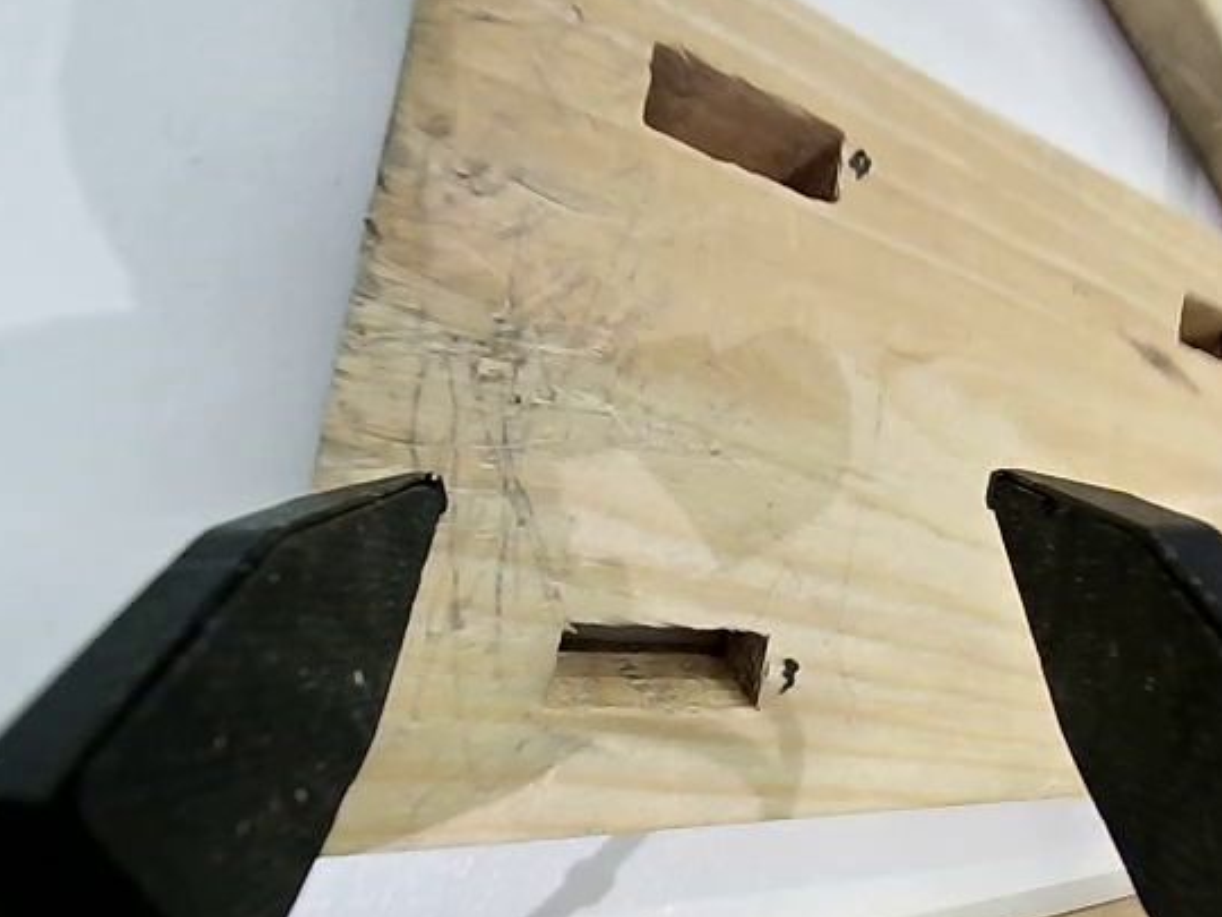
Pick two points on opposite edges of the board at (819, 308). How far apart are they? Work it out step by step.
Physical size ≈ 15.2 cm
Endpoints: (819, 19), (819, 813)
Apparent size = 813 - 19 = 794 px
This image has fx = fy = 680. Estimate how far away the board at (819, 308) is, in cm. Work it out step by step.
Distance from the camera = focal length × physical size / apparent size = 680 × 15.2 / 794 = 13.0 cm
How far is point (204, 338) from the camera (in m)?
0.109
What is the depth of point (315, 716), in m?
0.071
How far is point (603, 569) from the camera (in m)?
0.117
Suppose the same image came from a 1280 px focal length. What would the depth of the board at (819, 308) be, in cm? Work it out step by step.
Distance from the camera = focal length × physical size / apparent size = 1280 × 15.2 / 794 = 24.5 cm
